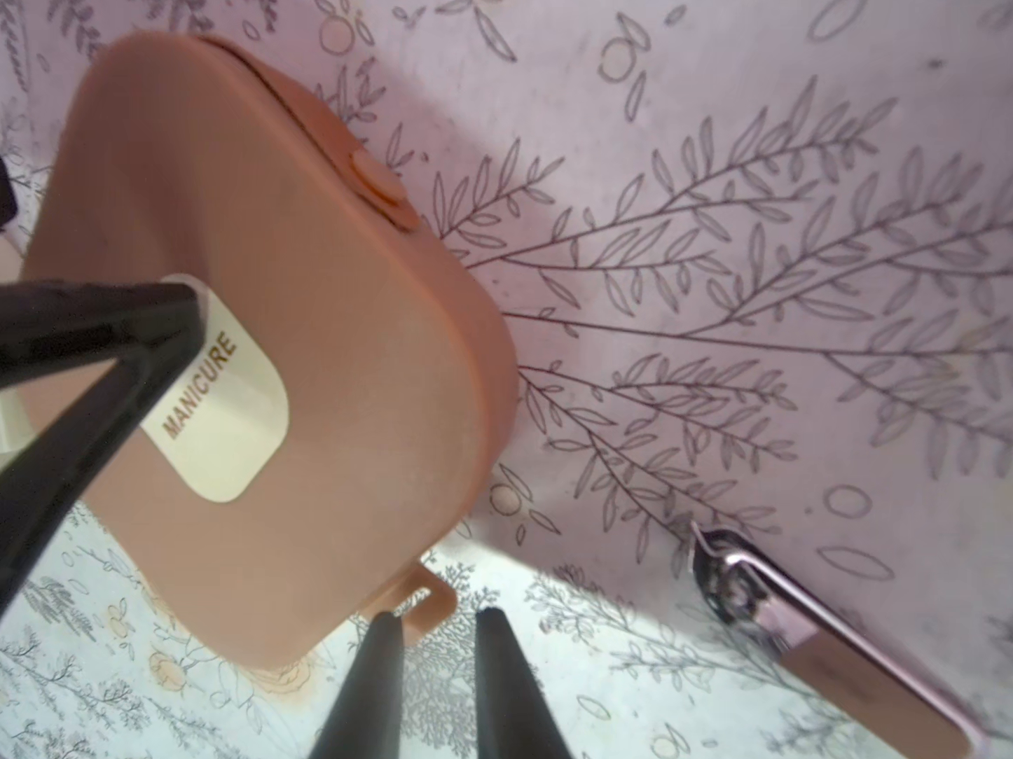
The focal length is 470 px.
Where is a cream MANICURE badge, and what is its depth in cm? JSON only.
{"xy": [221, 412], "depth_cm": 9.9}
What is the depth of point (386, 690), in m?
0.074
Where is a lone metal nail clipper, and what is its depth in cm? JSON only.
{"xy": [792, 618], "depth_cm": 8.2}
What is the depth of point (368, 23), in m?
0.095
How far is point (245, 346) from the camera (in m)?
0.092
